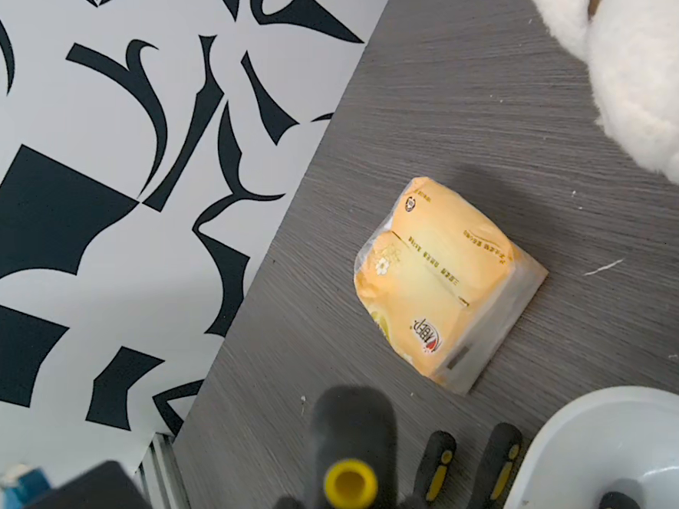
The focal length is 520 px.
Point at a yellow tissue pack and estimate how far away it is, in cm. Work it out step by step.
Position in the image: (449, 283)
Edges: (394, 349), (487, 217)
Span in pixels = √((487 - 394)² + (349 - 217)²) = 161 px
Real span ≈ 10.4 cm
Depth = focal length · real span / span in pixels = 520 · 10.4 / 161 = 33.6 cm
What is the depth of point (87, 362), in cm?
63.9
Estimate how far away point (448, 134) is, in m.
0.476
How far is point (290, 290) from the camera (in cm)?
59.2
